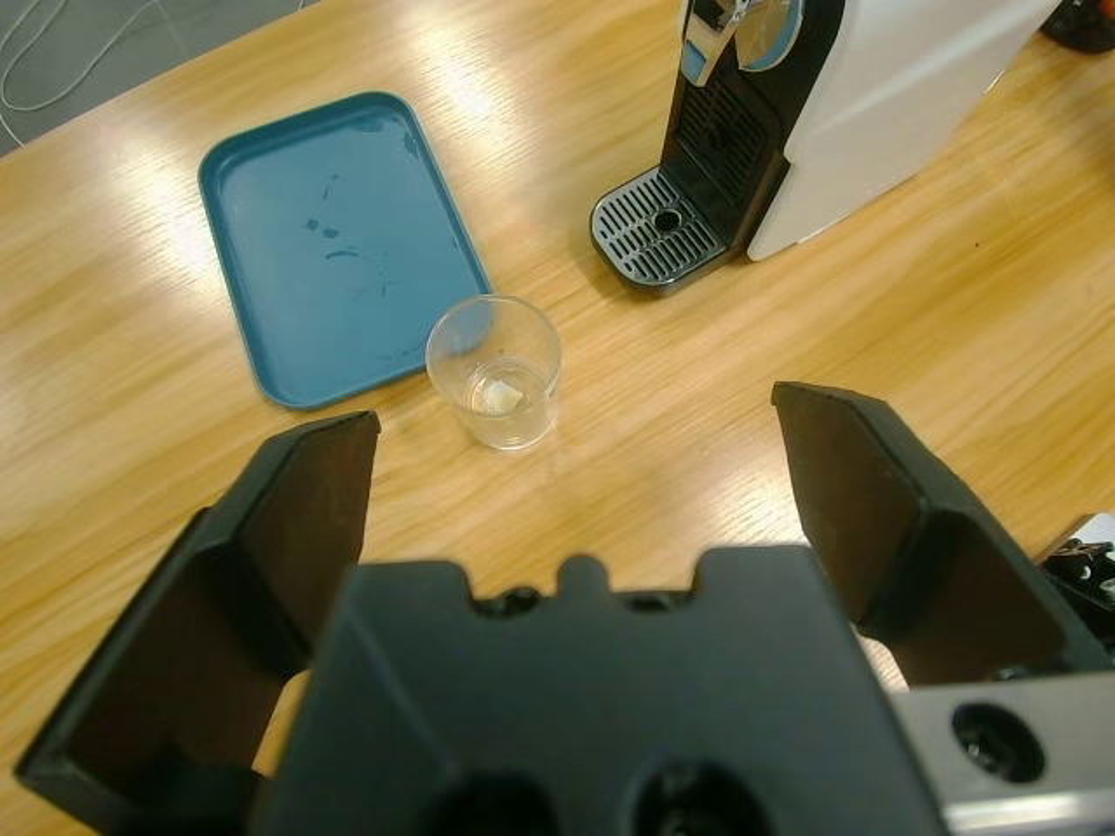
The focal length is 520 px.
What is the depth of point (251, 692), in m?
0.080
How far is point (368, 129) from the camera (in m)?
0.410
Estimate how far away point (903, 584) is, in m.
0.080
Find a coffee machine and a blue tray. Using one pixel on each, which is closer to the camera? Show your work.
Coffee machine: at (810, 103), depth ≈ 24.5 cm
Blue tray: at (345, 253), depth ≈ 38.3 cm
Depths: 24.5 < 38.3
Closer to the camera: coffee machine
